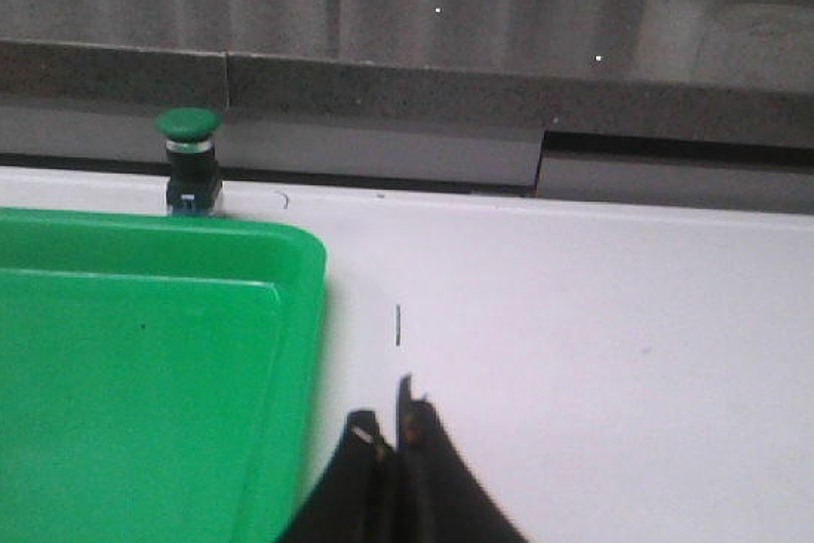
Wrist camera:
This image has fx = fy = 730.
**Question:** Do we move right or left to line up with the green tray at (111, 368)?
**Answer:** left

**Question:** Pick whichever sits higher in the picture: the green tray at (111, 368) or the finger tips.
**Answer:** the green tray at (111, 368)

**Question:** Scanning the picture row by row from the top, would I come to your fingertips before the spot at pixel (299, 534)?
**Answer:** yes

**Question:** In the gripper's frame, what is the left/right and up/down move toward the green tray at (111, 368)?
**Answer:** left 136 mm, then down 104 mm

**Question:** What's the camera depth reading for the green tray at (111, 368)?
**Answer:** 360 mm

